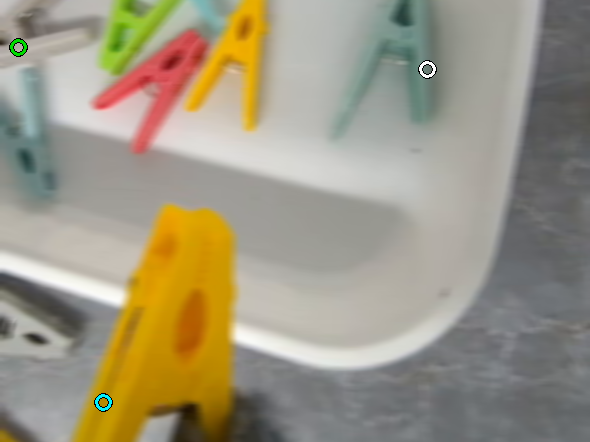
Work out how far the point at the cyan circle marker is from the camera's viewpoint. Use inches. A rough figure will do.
Depth: 3 inches.

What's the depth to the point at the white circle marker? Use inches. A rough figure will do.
9 inches.

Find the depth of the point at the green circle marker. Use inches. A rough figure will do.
8 inches from the camera.

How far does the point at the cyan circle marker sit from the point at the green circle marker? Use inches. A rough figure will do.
roughly 8 inches

